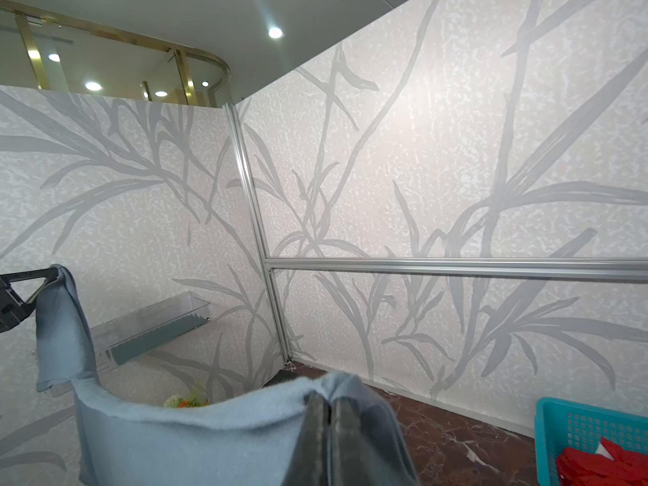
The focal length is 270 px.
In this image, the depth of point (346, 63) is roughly 70.2 centimetres.
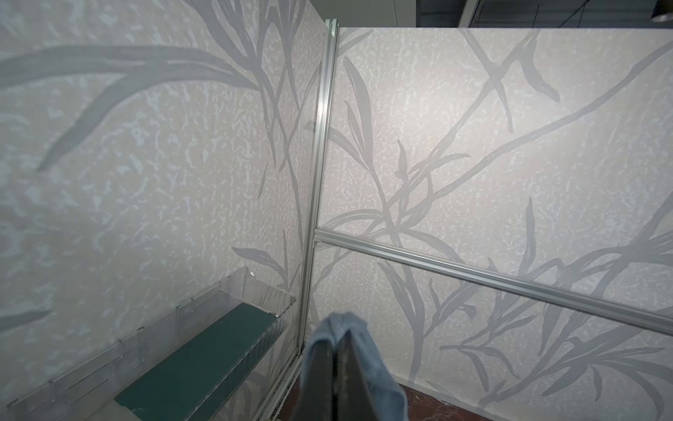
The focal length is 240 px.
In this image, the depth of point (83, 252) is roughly 22.9 centimetres.
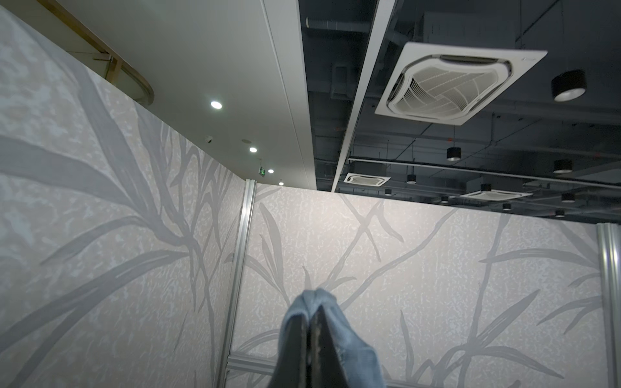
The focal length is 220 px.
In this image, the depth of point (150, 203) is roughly 35.5 centimetres.
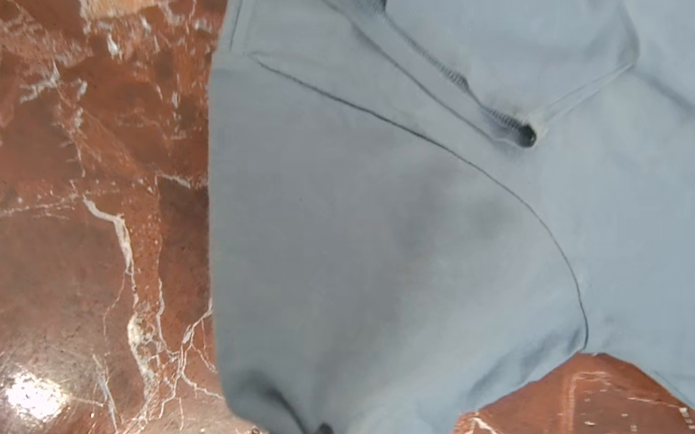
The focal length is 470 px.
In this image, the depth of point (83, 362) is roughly 20.0 centimetres.
